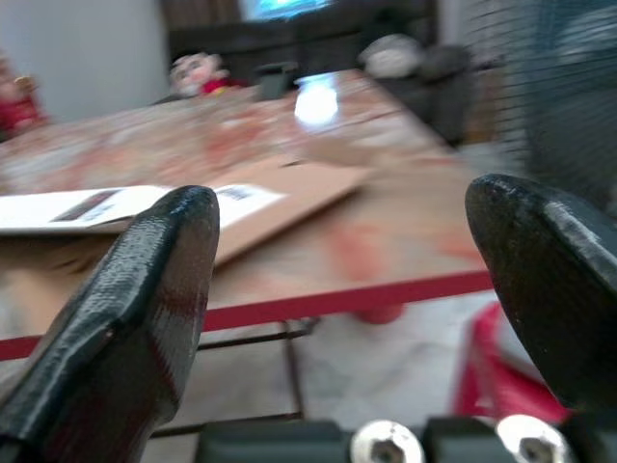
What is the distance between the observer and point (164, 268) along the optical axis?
0.205ft

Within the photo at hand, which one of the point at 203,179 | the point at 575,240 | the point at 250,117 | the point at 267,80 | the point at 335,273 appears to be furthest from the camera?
the point at 267,80

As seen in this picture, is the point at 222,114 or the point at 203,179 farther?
the point at 222,114

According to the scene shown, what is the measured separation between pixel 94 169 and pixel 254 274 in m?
0.41

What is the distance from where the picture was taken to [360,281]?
8.97 inches

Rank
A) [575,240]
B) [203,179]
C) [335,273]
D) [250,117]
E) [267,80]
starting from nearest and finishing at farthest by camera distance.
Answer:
[575,240] < [335,273] < [203,179] < [250,117] < [267,80]

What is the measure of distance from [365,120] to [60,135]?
643 millimetres

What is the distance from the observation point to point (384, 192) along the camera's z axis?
1.090ft

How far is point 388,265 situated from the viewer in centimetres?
23.8

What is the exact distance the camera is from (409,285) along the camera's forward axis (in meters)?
0.22

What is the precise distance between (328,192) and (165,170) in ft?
0.90

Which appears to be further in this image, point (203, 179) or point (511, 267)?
point (203, 179)

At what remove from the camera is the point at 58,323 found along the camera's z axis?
2.23 inches

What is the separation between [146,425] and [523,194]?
81mm

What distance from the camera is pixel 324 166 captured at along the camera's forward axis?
0.38m

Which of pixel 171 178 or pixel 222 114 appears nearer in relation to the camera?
pixel 171 178

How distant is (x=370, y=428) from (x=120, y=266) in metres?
0.05

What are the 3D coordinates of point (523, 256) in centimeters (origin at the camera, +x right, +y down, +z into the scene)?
(4.3, 0.5, 7.5)

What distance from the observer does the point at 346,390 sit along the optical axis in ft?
3.05

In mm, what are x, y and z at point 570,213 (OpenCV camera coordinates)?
(46, -3, 67)

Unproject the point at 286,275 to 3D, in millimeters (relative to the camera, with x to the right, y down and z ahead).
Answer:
(-12, 29, 245)

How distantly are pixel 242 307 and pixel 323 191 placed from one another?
0.418ft

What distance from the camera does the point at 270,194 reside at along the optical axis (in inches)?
12.99
